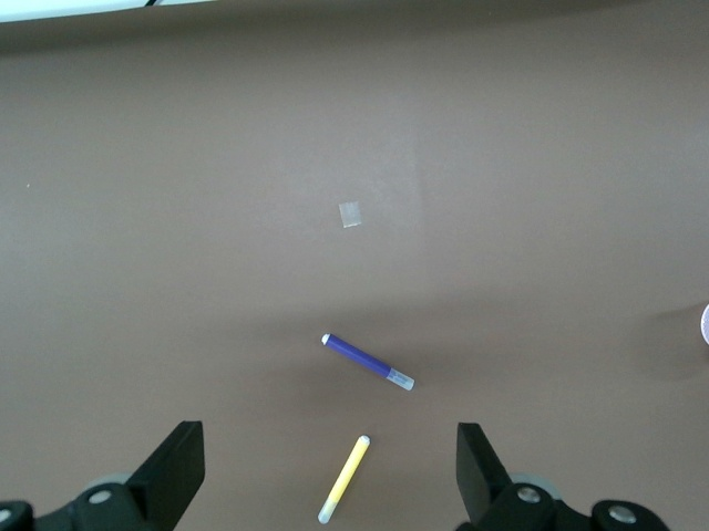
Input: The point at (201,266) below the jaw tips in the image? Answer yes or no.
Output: No.
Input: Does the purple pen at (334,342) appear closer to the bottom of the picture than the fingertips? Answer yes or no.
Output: No.
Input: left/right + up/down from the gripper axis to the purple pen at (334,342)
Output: Left: 2.2 cm / down: 6.6 cm.
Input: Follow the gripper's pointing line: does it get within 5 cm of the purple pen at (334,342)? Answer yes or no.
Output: No.
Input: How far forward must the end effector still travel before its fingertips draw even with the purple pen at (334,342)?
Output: About 39.2 cm.
